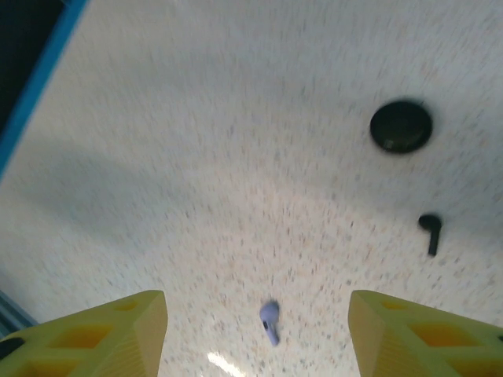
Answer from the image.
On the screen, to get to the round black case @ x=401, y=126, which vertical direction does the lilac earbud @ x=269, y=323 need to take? up
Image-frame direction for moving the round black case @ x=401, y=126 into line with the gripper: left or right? left
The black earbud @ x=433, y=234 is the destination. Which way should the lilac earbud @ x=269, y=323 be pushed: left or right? right
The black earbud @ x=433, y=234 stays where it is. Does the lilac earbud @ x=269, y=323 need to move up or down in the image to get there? up
